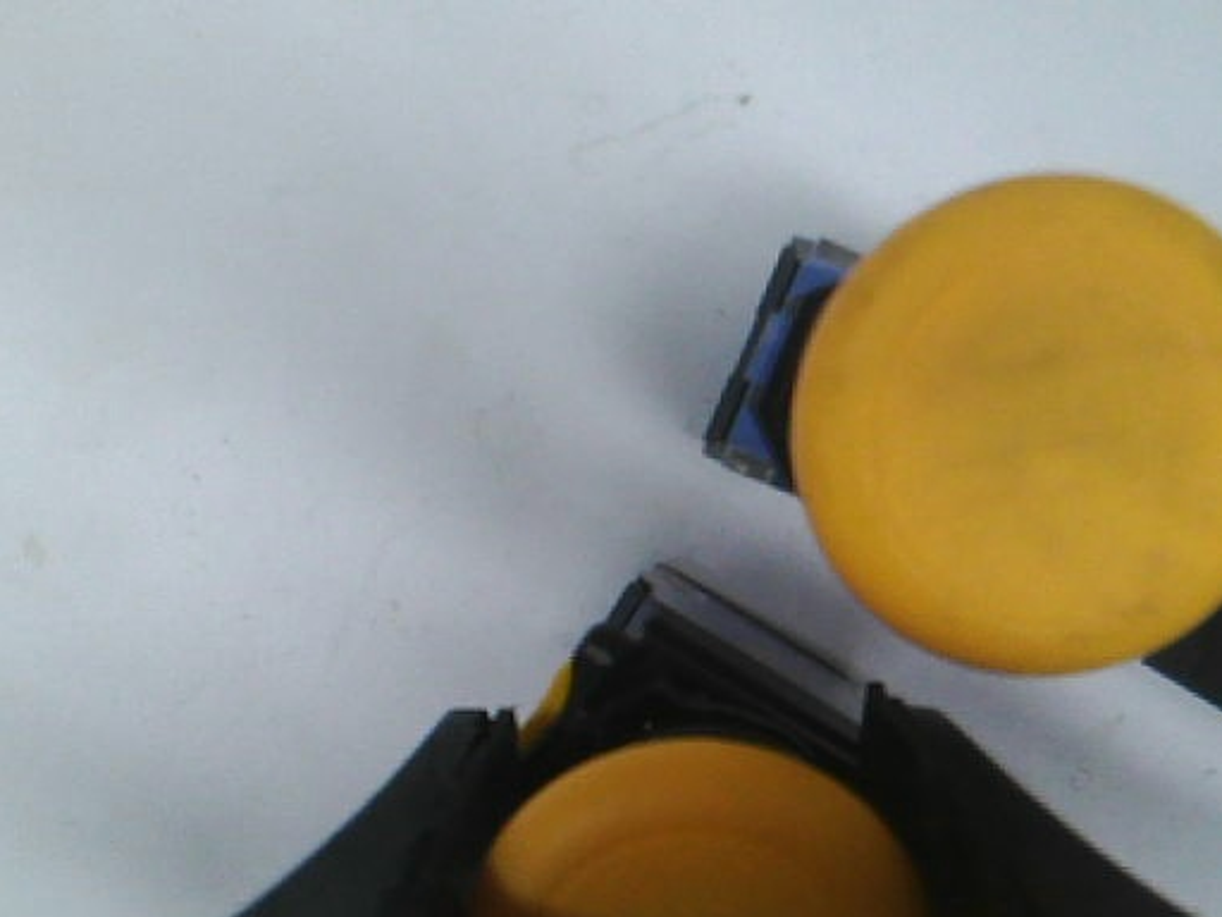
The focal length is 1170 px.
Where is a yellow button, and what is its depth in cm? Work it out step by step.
Location: (1046, 423)
Opposite edges: (1045, 177), (1045, 669)
Span in the image = 669 - 177 = 492 px
True span: about 3.7 cm
Depth = focal length * true span / span in the image = 1170 * 3.7 / 492 = 8.8 cm
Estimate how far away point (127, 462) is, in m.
0.159
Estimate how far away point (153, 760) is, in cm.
16.5
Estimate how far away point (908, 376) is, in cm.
8.5
